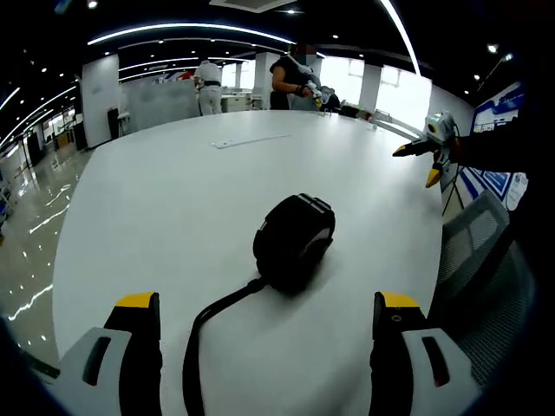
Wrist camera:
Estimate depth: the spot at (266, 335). about 148 mm
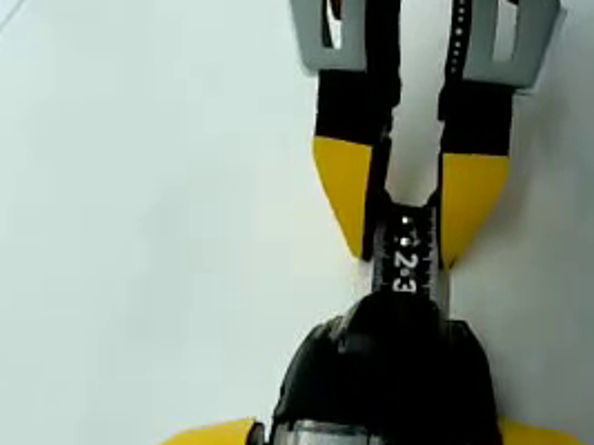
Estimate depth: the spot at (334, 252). about 190 mm
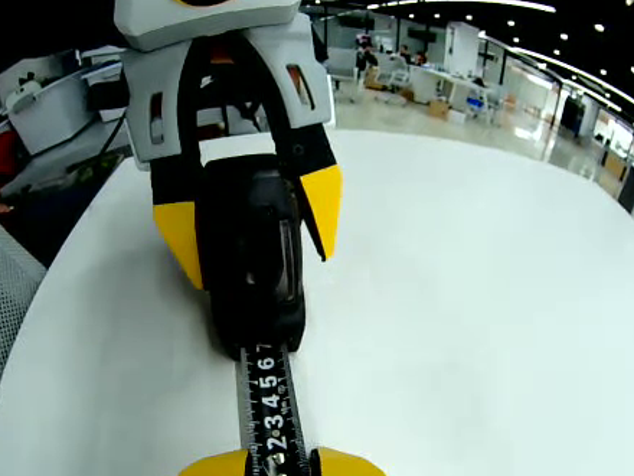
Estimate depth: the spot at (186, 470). about 65 mm
